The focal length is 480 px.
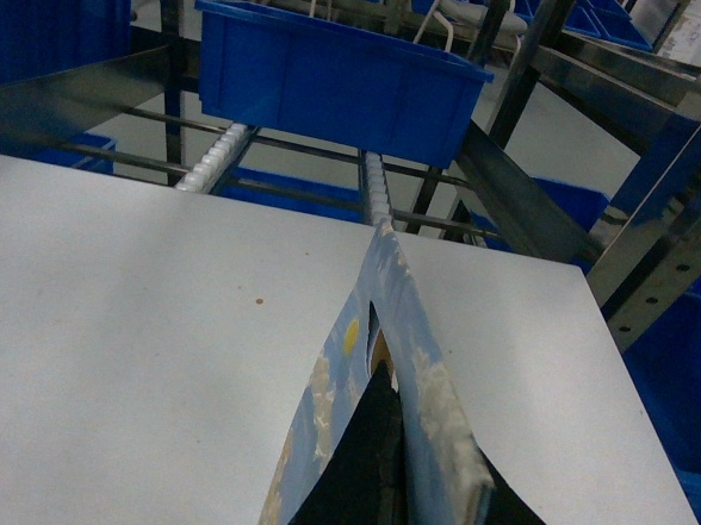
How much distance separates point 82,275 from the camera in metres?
0.326

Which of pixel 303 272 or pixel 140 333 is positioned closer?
pixel 140 333

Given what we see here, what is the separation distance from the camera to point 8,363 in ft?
0.879

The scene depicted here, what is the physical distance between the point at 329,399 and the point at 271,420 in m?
0.128

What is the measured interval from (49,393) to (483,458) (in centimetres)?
27.0

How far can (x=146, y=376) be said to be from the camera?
278 mm

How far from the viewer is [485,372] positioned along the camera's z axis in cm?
33.8

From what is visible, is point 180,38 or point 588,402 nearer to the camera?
point 588,402

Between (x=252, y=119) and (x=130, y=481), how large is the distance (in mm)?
679

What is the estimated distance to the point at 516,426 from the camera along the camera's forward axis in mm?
308

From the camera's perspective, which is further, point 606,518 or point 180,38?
point 180,38

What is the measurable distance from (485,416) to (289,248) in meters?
0.196

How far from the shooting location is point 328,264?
0.387 m

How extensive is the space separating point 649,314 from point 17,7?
90.6 cm

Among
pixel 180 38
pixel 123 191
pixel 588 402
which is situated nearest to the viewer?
pixel 588 402

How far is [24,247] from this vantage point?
1.100ft

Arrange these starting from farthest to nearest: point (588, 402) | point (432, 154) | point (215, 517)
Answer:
point (432, 154), point (588, 402), point (215, 517)

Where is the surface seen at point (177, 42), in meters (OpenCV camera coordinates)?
(-0.370, -0.472, 1.019)

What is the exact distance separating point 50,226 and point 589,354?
42.4 centimetres

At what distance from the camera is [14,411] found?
0.816 feet

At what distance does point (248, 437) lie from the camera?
264 mm

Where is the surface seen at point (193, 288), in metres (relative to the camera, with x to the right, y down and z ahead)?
(-0.111, 0.019, 0.338)

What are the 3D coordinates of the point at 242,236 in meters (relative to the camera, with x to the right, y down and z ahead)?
(-0.088, -0.021, 0.389)
